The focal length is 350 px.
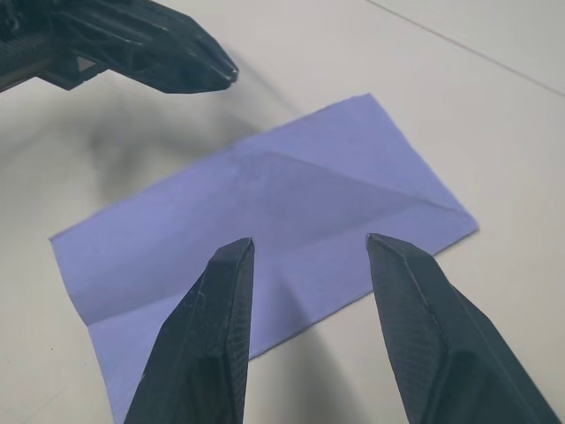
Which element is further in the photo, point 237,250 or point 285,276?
point 285,276

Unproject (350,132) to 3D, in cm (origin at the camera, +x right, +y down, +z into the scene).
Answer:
(3.3, -3.8, 17.2)

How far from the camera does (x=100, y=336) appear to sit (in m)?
0.136

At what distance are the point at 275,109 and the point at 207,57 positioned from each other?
0.050 m

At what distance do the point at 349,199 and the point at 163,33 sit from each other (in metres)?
0.100

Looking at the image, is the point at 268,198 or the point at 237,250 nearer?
the point at 237,250

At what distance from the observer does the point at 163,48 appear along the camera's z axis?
0.137 m

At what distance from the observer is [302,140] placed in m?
0.171

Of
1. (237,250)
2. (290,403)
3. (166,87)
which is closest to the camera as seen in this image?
(237,250)

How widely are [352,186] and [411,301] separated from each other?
3.53 inches

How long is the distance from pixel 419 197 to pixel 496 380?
0.105 m

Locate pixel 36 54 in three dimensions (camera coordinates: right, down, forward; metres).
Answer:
(-0.091, -0.057, 0.127)

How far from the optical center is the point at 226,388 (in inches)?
2.42

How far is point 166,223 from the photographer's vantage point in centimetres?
15.4

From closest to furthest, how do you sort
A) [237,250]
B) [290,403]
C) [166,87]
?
[237,250] → [290,403] → [166,87]

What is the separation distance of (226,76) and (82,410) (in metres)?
0.134

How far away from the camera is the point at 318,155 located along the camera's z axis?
0.541ft

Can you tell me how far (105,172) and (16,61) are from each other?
6.9 cm

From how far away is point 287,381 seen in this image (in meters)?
0.122

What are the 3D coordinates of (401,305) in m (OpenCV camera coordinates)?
(0.026, 0.021, 0.075)

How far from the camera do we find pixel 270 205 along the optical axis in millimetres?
153

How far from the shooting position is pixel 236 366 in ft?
0.216
